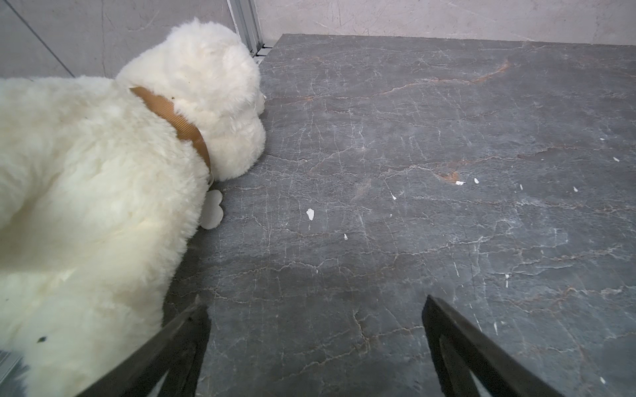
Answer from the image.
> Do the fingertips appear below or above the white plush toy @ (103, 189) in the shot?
below
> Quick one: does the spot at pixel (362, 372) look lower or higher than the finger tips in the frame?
lower
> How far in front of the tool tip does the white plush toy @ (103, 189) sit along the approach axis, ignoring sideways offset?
about 37 millimetres
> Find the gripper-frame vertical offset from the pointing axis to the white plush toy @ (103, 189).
38 millimetres up
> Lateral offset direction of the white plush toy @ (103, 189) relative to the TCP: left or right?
left
